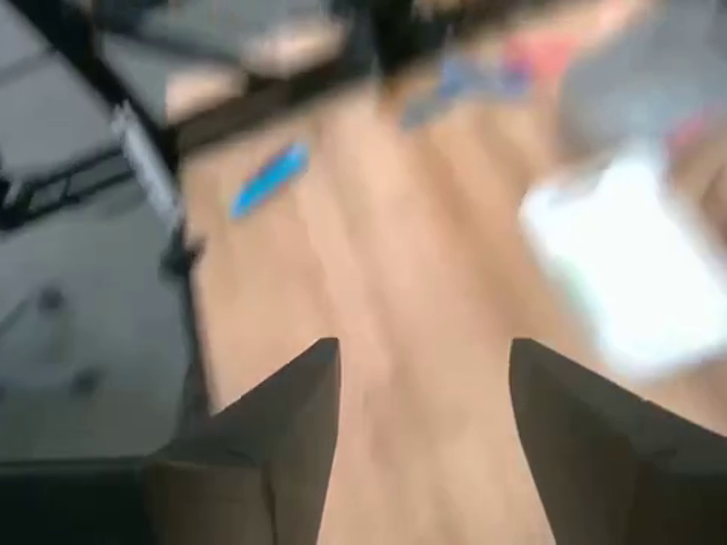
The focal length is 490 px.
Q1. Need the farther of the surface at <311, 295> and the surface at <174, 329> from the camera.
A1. It would be the surface at <174, 329>.

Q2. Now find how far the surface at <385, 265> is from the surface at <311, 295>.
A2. About 0.093 m, straight-line.

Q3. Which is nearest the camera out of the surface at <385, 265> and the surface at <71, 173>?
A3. It's the surface at <385, 265>.

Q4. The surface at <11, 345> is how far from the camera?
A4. 1.710 m.

